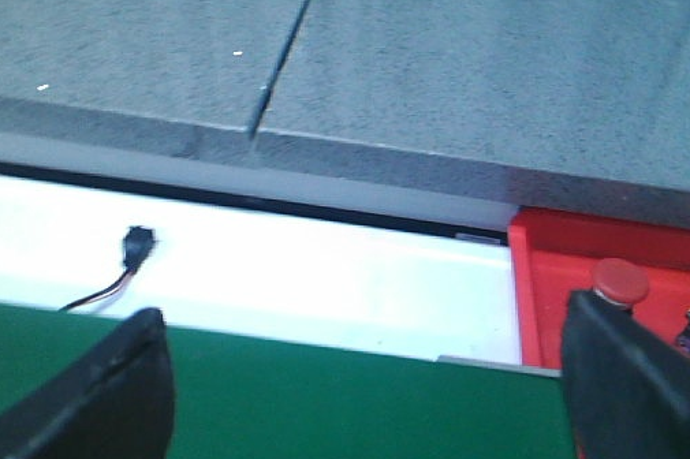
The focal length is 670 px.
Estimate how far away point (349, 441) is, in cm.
35.6
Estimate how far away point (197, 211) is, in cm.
57.8
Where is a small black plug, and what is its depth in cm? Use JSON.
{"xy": [140, 238], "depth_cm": 53.3}
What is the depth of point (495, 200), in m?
0.54
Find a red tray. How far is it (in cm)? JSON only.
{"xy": [556, 245], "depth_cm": 56.2}
